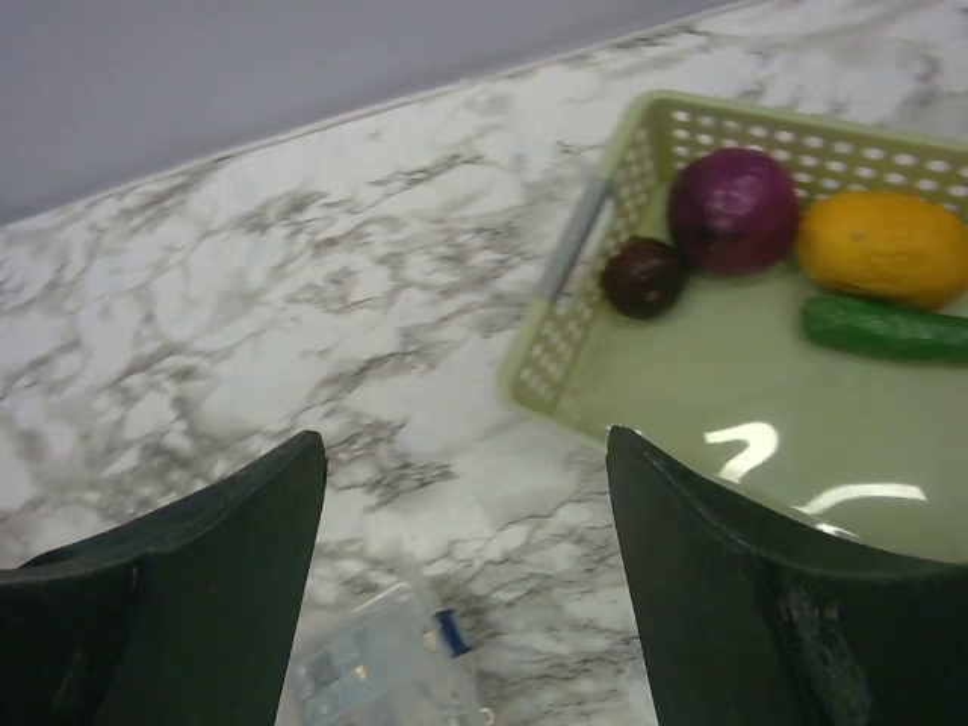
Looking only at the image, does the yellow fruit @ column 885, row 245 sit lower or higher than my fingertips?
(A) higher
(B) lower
A
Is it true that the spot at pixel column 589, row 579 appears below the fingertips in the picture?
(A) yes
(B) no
A
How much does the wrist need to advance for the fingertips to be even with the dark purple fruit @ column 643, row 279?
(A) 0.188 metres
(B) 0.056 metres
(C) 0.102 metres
A
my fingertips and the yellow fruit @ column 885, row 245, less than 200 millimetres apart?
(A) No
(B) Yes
A
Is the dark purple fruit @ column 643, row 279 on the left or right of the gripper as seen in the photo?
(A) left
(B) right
B
